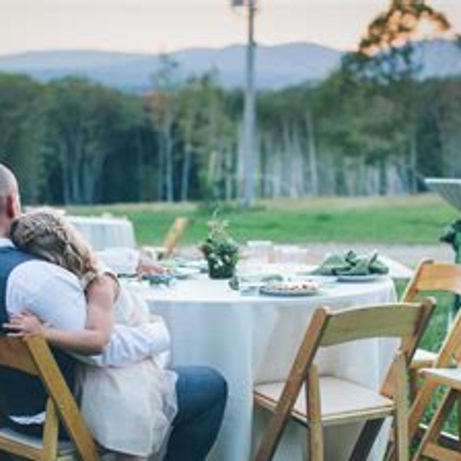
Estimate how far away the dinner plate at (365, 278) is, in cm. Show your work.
Edge pixels: (336, 278), (386, 278)
Real size: about 23.0 cm
Size in pixels = 386 - 336 = 50 px
Focal length: about 950 px
Depth = focal length * real size / size in pixels = 950 * 23.0 / 50 = 437.0 cm
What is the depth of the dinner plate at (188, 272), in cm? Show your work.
Edge pixels: (171, 271), (201, 273)
Real size: about 14.7 cm
Size in pixels = sqrt((201 - 171)^2 + (273 - 271)^2) = 30 px
Depth = focal length * real size / size in pixels = 950 * 14.7 / 30 = 465.5 cm
